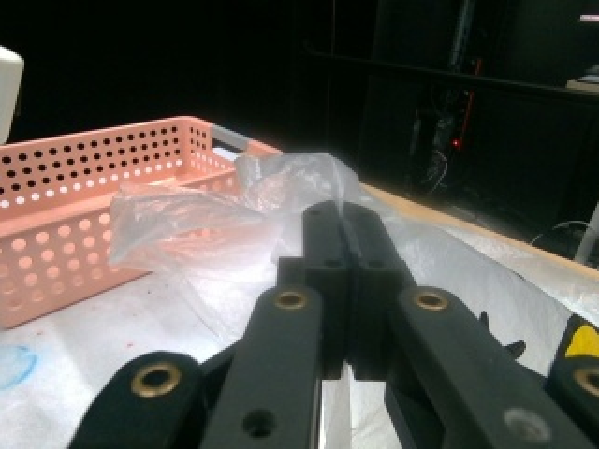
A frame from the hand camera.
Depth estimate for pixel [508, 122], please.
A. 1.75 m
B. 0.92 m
A
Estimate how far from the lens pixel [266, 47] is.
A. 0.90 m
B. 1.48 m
B
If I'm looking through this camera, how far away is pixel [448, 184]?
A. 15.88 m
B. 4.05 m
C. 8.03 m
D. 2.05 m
D
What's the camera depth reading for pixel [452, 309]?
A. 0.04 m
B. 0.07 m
B
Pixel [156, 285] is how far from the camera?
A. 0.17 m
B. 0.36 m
B
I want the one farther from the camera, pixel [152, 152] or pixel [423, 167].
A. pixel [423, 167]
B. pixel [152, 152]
A
